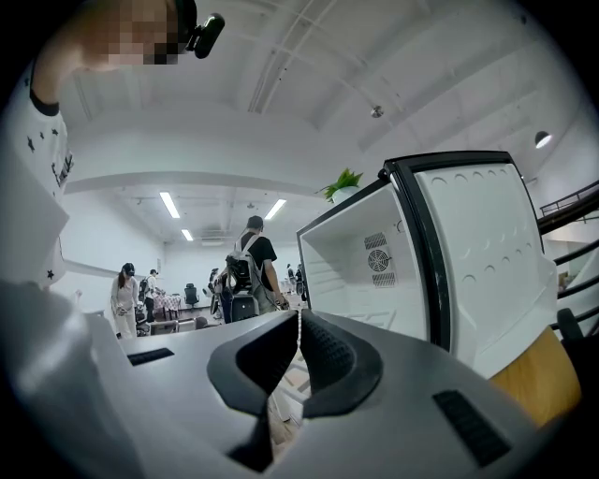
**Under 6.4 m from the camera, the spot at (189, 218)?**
yes

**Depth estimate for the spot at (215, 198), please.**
3.14 m

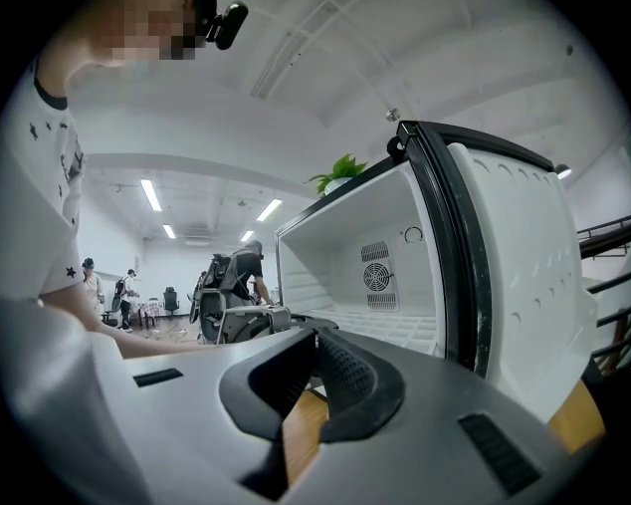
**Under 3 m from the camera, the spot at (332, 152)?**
yes

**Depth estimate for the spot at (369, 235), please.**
0.41 m

